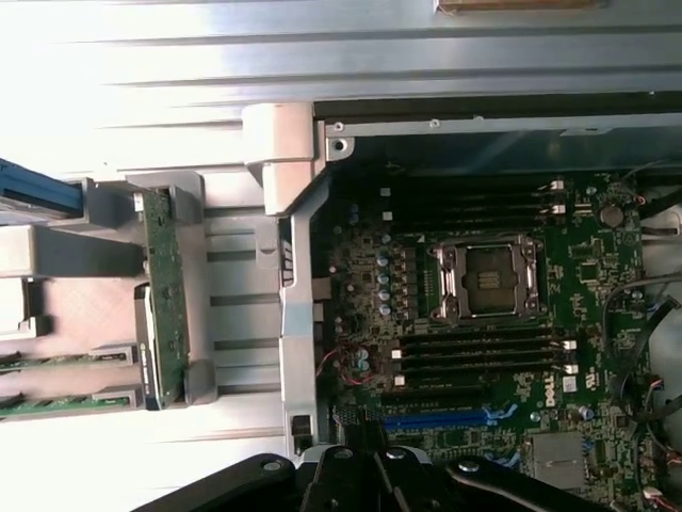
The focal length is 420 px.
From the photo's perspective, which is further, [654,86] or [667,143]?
[654,86]

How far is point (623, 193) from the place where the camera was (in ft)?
1.222

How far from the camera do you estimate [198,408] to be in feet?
1.219

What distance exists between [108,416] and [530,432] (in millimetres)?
372

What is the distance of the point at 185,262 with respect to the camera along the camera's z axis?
37.3 cm

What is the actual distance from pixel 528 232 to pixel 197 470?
0.360 meters

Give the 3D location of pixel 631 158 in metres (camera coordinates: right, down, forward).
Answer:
(0.232, -0.081, 0.330)

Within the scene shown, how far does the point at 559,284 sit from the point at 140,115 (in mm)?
408

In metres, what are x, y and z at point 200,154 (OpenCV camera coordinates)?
(-0.127, -0.098, 0.383)

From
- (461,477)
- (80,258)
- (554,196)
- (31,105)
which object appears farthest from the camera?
(31,105)

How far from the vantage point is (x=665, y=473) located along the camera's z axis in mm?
365

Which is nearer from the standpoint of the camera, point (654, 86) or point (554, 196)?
point (554, 196)

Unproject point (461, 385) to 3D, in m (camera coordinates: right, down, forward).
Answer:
(0.105, 0.108, 0.362)

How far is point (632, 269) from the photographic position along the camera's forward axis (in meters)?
0.370

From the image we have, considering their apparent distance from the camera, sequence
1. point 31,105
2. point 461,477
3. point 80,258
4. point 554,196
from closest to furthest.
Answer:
point 461,477, point 80,258, point 554,196, point 31,105

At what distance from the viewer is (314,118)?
0.705 ft

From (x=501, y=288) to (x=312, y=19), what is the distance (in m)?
0.301

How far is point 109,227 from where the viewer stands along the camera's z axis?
0.357m

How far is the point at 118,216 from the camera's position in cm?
36.8

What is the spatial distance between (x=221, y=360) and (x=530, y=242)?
29.2cm

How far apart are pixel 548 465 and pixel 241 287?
30.7 cm

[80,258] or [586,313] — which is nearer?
[80,258]

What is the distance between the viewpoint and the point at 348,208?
1.186 ft
